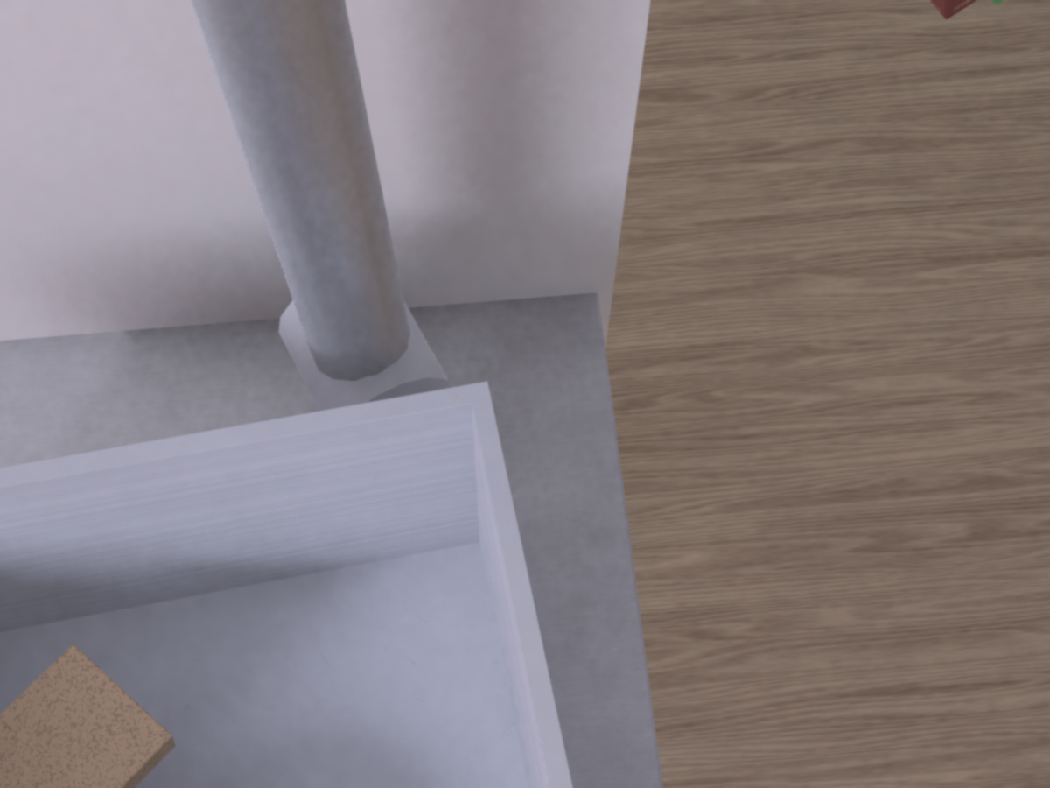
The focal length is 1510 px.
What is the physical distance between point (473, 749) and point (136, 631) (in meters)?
0.221

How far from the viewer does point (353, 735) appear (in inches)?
35.77

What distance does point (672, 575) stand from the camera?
1.919 meters

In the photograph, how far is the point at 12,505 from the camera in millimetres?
765

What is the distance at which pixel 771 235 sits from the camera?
2128 millimetres

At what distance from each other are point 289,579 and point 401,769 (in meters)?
0.139

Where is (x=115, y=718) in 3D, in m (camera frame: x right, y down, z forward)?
(-0.218, 0.172, 0.803)

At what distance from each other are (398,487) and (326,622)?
0.138m

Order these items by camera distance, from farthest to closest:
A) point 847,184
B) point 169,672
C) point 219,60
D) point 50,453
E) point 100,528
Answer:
point 847,184 > point 50,453 > point 169,672 > point 100,528 > point 219,60

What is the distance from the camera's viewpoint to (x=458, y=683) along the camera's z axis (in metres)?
0.922

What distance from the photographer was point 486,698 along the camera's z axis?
3.013 ft

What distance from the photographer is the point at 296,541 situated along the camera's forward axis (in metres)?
0.892

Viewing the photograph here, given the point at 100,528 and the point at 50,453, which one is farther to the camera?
the point at 50,453

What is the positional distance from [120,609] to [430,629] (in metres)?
0.193

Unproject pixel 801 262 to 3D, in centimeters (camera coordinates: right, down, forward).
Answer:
(38.6, -18.4, 211.1)

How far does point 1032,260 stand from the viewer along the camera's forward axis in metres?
2.115

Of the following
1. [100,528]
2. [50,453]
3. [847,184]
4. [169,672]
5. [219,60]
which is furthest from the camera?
[847,184]

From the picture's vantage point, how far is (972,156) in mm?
2186

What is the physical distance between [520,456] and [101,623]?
0.283 metres

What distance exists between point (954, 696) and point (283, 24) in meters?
1.532

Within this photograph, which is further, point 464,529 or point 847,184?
point 847,184

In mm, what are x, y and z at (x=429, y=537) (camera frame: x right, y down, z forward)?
(-59, 88, 932)

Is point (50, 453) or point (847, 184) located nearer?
point (50, 453)
